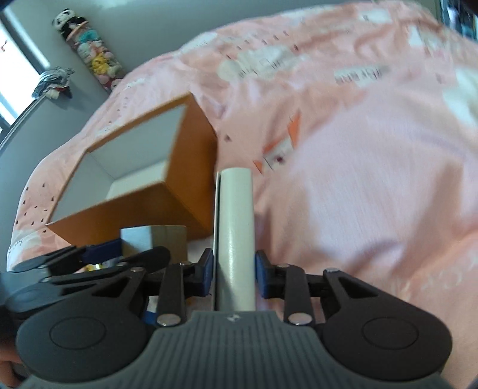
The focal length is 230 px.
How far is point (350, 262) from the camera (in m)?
0.11
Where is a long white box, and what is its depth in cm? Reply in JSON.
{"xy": [235, 236], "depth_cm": 13.2}
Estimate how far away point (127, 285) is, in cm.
7.3
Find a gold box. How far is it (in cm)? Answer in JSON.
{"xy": [167, 239], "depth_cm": 20.7}
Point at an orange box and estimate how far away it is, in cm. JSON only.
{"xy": [167, 185], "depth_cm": 22.0}
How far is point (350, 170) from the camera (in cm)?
14.3
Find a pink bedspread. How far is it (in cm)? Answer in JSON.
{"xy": [373, 179], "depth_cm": 12.6}
